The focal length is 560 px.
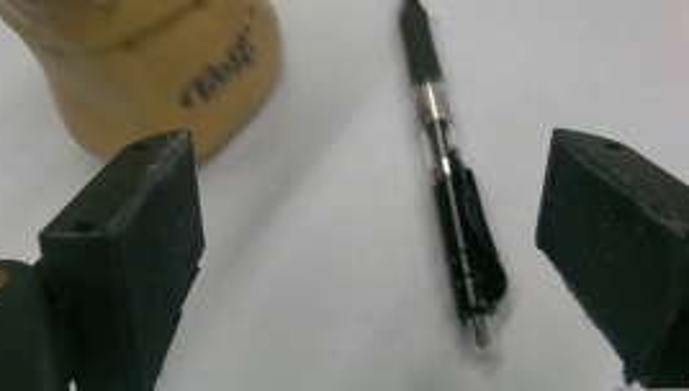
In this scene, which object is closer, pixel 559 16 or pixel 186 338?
pixel 186 338

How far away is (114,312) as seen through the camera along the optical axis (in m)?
0.08

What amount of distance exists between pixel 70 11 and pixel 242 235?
0.08 m

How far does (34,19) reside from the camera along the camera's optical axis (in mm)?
140

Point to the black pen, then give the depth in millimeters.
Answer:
[451,189], 175 millimeters

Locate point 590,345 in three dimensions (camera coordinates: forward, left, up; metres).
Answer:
(0.152, -0.067, -0.041)

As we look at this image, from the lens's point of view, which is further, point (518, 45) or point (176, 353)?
point (518, 45)

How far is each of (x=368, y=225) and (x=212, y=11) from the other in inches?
3.18

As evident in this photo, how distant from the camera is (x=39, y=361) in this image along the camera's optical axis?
0.197ft

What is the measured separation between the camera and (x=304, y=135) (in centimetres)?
20.4

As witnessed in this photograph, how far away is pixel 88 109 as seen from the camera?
0.575 ft

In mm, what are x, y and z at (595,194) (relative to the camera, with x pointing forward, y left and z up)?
(92, -42, 0)

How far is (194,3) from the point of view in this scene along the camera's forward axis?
0.16m

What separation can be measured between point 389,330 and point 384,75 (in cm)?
9.9

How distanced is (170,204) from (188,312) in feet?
0.29

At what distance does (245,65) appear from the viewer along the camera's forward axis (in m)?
0.19

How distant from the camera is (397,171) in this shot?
191 millimetres
